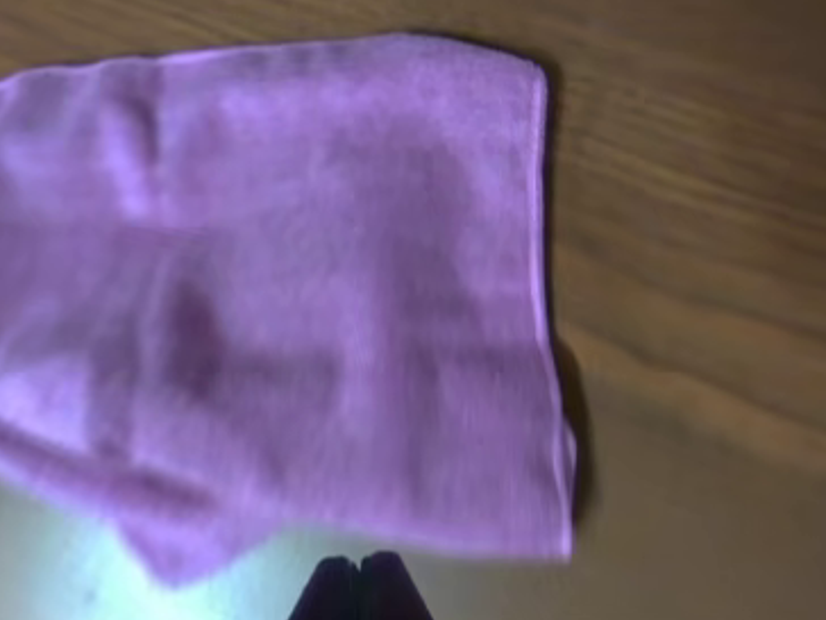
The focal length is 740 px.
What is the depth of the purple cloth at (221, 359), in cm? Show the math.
Actual size ≈ 19.5 cm
Opposite edges: (197, 53), (237, 555)
Size in the image = √((237 - 197)² + (555 - 53)²) = 504 px
Depth = focal length · actual size / size in the image = 740 · 19.5 / 504 = 28.6 cm
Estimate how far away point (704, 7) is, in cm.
25.3
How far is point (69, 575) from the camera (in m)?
0.306
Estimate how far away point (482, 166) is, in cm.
26.2
